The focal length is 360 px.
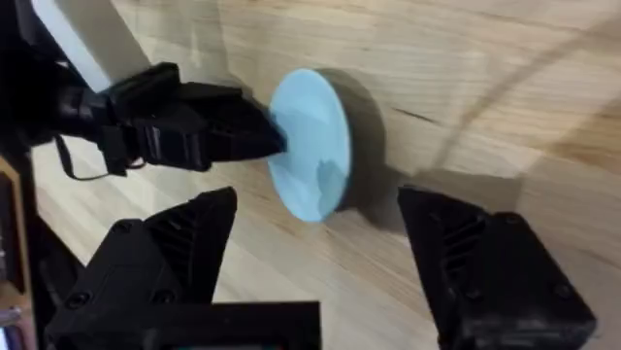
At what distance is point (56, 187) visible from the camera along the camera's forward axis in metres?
0.694

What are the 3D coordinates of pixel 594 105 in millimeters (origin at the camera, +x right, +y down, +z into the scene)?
(141, -33, 179)

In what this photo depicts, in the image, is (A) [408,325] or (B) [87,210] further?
(B) [87,210]

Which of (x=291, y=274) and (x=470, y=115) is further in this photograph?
(x=291, y=274)

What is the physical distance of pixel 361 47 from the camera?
252 millimetres

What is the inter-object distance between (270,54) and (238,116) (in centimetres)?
6.0

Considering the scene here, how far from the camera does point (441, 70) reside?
0.222 m

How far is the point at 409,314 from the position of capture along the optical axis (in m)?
0.264

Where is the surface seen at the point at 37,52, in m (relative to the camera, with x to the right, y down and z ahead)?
(-0.214, -0.090, 0.273)

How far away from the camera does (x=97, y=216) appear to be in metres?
0.600

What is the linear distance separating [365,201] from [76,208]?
24.16 inches

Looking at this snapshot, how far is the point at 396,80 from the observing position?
0.240 meters

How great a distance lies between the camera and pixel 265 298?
0.364 meters

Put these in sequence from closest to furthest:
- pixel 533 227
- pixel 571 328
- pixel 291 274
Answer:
pixel 571 328
pixel 533 227
pixel 291 274

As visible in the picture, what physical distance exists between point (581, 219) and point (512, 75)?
0.283 feet

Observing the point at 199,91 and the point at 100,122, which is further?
the point at 199,91

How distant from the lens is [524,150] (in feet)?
0.660

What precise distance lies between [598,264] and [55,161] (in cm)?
80.6

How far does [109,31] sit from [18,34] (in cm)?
6.2

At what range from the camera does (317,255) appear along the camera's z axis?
0.311 meters

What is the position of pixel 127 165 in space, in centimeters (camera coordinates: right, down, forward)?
(-14.7, -0.3, 27.8)

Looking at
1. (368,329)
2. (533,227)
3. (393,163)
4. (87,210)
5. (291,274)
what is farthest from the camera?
(87,210)

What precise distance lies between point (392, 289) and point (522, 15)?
19.8 cm
